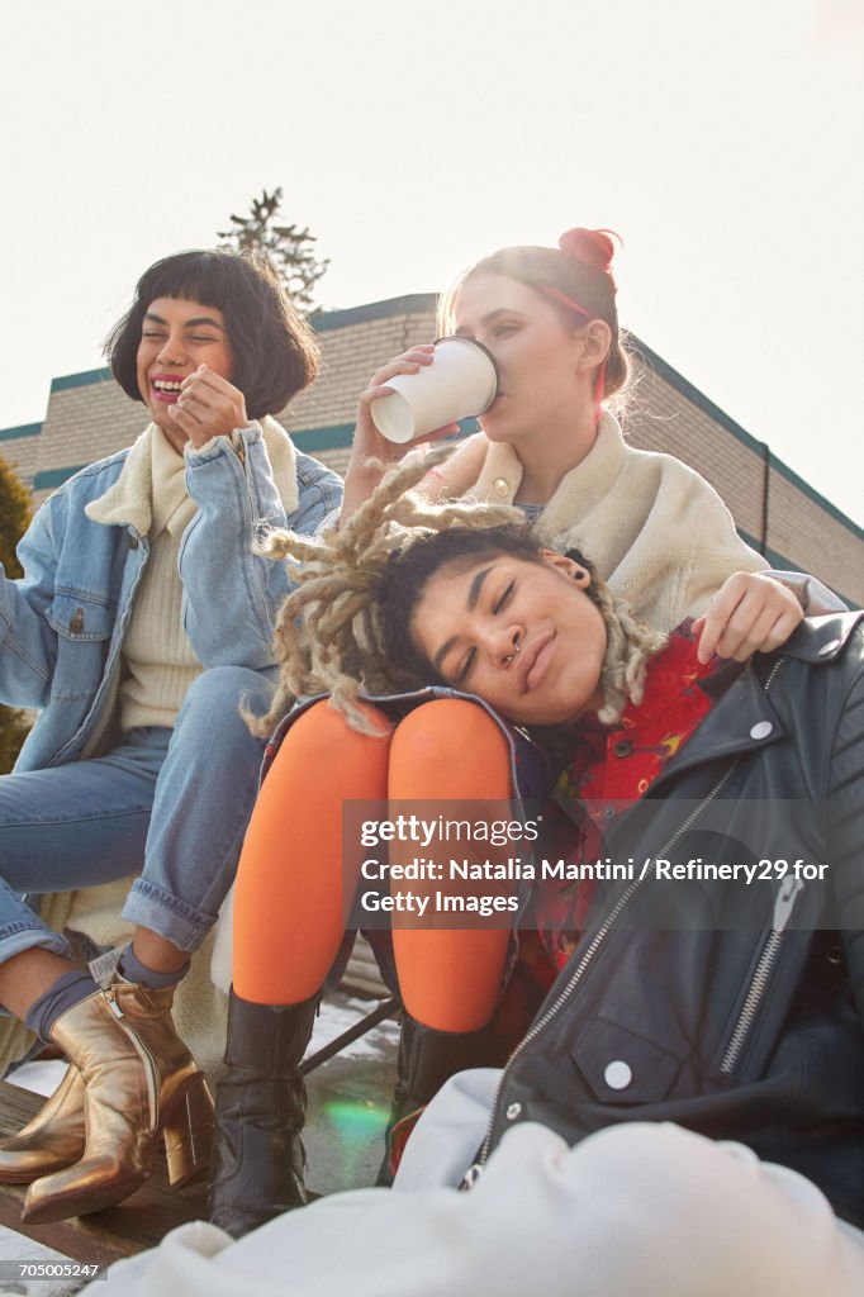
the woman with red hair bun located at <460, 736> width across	0.43 m
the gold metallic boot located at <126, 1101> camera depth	1.43 m
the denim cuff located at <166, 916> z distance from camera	1.54 m
